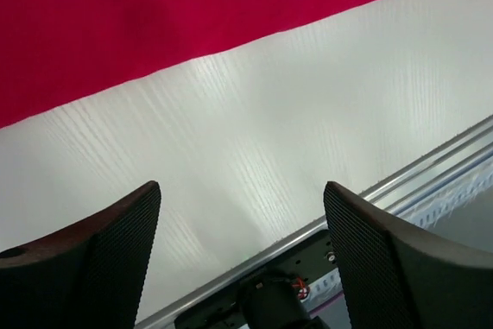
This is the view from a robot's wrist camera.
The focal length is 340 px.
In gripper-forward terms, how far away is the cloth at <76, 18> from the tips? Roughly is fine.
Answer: The cloth at <76, 18>: 4in.
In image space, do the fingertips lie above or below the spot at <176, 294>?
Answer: The fingertips appear above the spot at <176, 294> in the picture.
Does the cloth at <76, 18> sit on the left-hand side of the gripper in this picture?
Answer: yes
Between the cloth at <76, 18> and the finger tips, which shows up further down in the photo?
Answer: In the photo, the finger tips appear further down.
